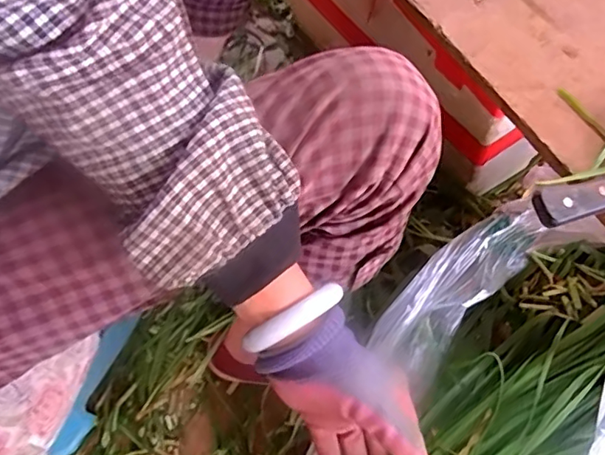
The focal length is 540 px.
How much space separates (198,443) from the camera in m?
0.704

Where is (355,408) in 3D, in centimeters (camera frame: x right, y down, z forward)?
(3.4, 11.4, 33.3)

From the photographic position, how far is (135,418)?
723mm

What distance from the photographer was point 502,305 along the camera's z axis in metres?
0.534

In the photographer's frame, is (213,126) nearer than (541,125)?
Yes

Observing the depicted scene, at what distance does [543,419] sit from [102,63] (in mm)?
411

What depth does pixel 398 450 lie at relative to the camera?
33.2 centimetres

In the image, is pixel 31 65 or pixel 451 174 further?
pixel 451 174

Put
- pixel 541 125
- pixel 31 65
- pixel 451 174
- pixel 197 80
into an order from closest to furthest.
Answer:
pixel 31 65 < pixel 197 80 < pixel 541 125 < pixel 451 174

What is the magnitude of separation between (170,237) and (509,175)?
638mm

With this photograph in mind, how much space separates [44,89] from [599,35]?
44.6 centimetres

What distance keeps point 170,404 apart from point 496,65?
0.575 meters

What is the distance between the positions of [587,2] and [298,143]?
33.9 centimetres

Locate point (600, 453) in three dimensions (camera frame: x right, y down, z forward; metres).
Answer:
(0.212, 0.160, 0.350)

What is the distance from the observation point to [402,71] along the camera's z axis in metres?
0.366

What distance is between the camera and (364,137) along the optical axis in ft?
1.168

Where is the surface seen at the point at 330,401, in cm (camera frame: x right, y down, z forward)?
(1.9, 11.3, 34.4)

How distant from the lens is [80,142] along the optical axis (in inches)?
12.28

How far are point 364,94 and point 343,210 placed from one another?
8.4 cm

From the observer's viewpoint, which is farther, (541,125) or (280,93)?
(541,125)

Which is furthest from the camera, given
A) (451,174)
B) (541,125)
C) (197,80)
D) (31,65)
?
(451,174)

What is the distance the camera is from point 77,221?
1.225 feet

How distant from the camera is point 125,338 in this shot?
2.516 feet
